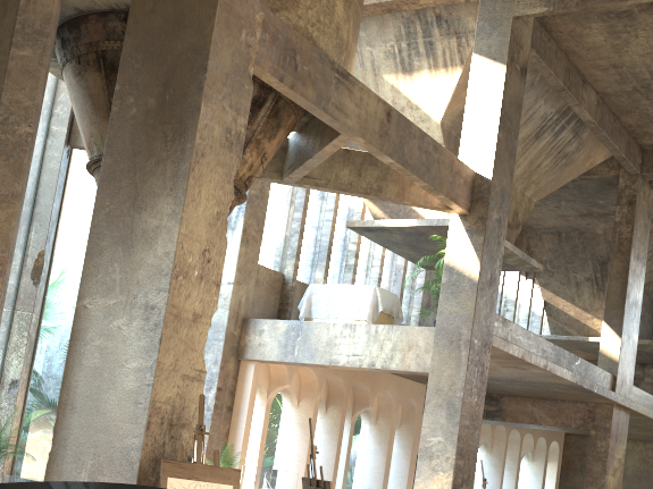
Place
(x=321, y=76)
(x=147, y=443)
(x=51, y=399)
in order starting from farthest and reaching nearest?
(x=51, y=399) → (x=321, y=76) → (x=147, y=443)

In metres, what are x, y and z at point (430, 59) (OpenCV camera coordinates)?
(1.77, -3.09, 17.17)

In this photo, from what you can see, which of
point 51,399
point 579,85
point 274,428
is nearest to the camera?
point 579,85

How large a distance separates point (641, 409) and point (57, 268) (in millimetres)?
39702

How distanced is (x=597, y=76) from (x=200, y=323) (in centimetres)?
1198

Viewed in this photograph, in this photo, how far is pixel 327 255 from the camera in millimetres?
19218

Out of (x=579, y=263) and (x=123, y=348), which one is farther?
(x=579, y=263)

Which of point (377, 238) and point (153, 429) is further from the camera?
point (377, 238)

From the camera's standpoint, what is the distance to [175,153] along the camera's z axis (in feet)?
28.6

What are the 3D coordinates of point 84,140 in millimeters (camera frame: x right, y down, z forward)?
(-2928, -1245, 12444)

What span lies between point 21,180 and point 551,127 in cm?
1282

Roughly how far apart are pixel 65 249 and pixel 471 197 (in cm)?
4450

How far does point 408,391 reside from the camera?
70.1ft

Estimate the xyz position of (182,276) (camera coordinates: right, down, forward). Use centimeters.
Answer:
(-121, 28, 848)

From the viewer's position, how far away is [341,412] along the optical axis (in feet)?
63.2

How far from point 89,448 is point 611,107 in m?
14.2

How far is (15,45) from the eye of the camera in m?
9.13

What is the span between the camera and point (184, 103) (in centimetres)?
883

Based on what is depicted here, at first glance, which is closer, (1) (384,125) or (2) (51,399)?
(1) (384,125)

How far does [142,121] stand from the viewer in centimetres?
907

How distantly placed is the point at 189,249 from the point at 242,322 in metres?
8.81

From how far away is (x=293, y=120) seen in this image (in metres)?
12.8

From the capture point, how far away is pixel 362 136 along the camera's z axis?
12.4 meters
